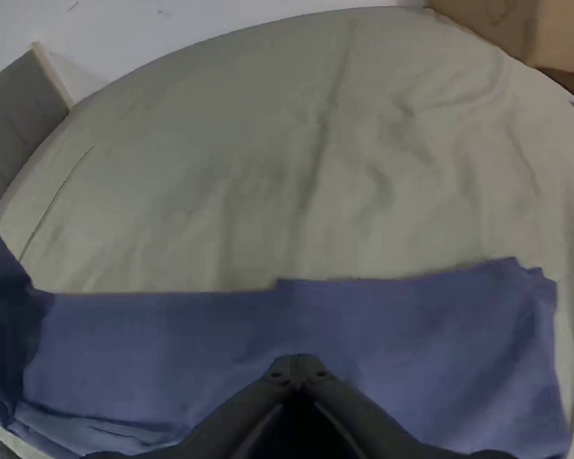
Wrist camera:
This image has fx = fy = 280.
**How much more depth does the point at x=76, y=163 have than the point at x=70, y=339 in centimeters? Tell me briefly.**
That's about 26.7 centimetres.

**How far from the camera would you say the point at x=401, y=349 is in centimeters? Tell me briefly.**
Roughly 14.9 centimetres from the viewpoint.

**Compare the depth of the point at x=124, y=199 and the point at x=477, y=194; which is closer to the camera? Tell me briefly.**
It looks like the point at x=477, y=194 is nearer.

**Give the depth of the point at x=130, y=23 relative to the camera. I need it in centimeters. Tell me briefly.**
Looks like 77.6 centimetres.

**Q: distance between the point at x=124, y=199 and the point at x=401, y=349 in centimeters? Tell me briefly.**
roughly 35.1 centimetres

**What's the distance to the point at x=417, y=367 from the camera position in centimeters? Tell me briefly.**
14.0 centimetres or so.

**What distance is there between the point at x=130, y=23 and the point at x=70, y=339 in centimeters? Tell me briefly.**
approx 111.6 centimetres

